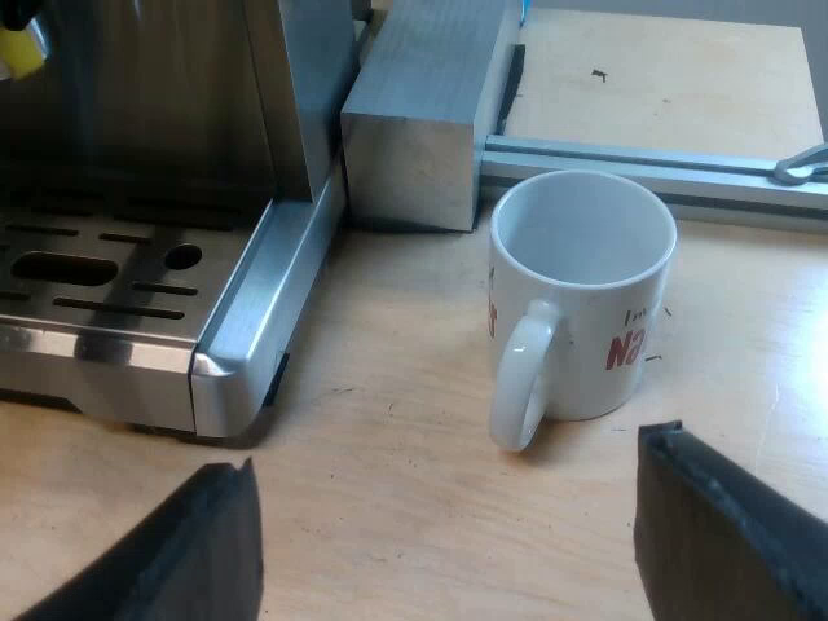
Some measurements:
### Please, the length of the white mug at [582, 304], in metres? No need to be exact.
about 0.12 metres

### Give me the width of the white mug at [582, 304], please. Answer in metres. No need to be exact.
about 0.08 metres

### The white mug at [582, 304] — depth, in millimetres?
about 333 millimetres

